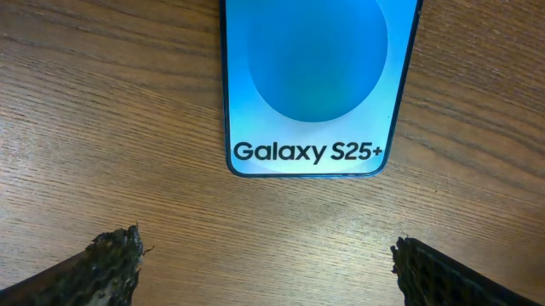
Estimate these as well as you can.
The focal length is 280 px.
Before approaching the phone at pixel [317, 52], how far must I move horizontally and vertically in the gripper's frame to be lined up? Right: 18 mm; up: 60 mm.
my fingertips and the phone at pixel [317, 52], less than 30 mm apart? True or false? False.
